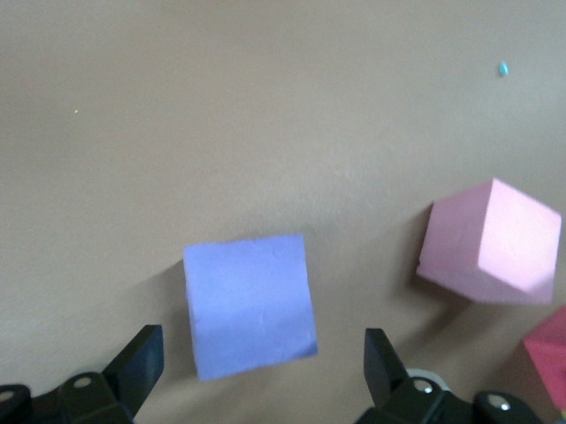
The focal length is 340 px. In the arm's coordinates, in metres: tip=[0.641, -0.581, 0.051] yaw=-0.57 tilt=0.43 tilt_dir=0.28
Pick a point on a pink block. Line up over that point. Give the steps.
Pink block: pixel (490, 247)
Spot straight below the gripper: (264, 345)
Gap right in the picture ≈ 0.143 m
Gap up in the picture ≈ 0.049 m
Picture right, in the arm's axes = (cos(yaw), sin(yaw)) = (cos(-0.57), sin(-0.57)) = (0.842, -0.540)
Picture up, in the arm's axes = (-sin(yaw), cos(yaw)) = (0.540, 0.842)
Move = gap right * picture right + gap up * picture up = 0.143 * (0.842, -0.540) + 0.049 * (0.540, 0.842) = (0.147, -0.036) m
New position = tip + move = (0.641, -0.581) + (0.147, -0.036) = (0.788, -0.617) m
Length of the move = sqrt(0.147^2 + (-0.036)^2) = 0.151 m
Lined up before the move (within 0.02 m)? 0.151 >= 0.02, so no
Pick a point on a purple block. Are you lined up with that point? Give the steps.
Purple block: pixel (248, 296)
Spot straight below the gripper: (264, 345)
Gap right in the picture ≈ -0.008 m
Gap up in the picture ≈ 0.023 m
Picture right, in the arm's axes = (cos(yaw), sin(yaw)) = (cos(-0.57), sin(-0.57)) = (0.842, -0.540)
Picture up, in the arm's axes = (-sin(yaw), cos(yaw)) = (0.540, 0.842)
Move = gap right * picture right + gap up * picture up = -0.008 * (0.842, -0.540) + 0.023 * (0.540, 0.842) = (0.006, 0.024) m
New position = tip + move = (0.641, -0.581) + (0.006, 0.024) = (0.647, -0.557) m
Length of the move = sqrt(0.006^2 + 0.024^2) = 0.025 m
Lined up (within 0.02 m)? 0.025 >= 0.02, so no
